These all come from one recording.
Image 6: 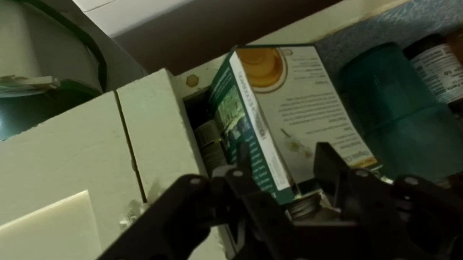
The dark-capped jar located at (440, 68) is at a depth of 0.310 m.
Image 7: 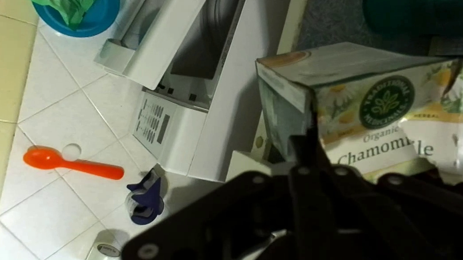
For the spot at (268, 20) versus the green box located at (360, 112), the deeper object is the spot at (268, 20).
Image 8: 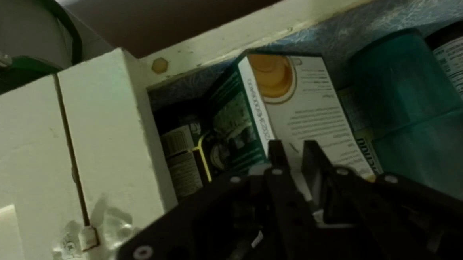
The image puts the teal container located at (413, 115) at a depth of 0.225 m.
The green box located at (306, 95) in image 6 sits 0.202 m from the camera.
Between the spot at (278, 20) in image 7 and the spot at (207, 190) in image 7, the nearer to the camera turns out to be the spot at (278, 20) in image 7.
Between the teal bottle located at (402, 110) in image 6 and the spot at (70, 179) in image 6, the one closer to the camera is the spot at (70, 179) in image 6.
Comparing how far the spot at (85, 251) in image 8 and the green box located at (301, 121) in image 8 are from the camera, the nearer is the spot at (85, 251) in image 8.
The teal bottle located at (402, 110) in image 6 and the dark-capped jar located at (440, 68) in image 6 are 0.093 m apart.
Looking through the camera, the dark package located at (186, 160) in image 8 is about 0.201 m away.
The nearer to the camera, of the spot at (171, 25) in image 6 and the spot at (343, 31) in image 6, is the spot at (343, 31) in image 6.
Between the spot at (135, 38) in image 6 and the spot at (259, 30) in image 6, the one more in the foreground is the spot at (135, 38) in image 6.
